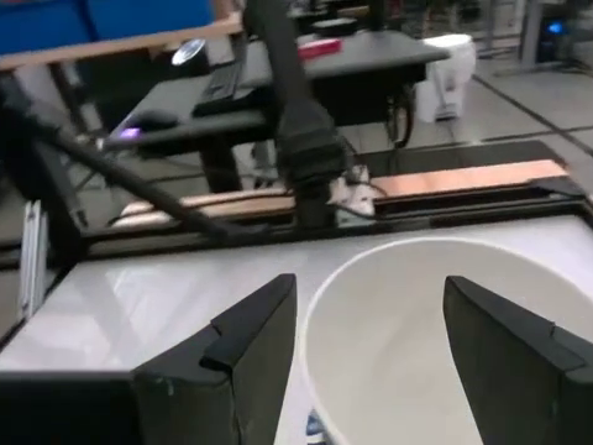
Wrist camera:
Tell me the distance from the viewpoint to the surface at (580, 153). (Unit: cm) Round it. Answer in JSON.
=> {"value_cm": 244}
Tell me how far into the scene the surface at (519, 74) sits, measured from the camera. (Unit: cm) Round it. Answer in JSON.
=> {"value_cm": 387}
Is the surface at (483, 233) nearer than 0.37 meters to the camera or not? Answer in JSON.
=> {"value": false}
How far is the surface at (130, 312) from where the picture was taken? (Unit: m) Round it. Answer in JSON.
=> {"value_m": 0.51}
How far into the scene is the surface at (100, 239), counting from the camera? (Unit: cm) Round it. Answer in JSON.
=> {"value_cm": 63}
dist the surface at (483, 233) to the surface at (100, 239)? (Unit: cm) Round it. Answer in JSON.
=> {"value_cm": 56}
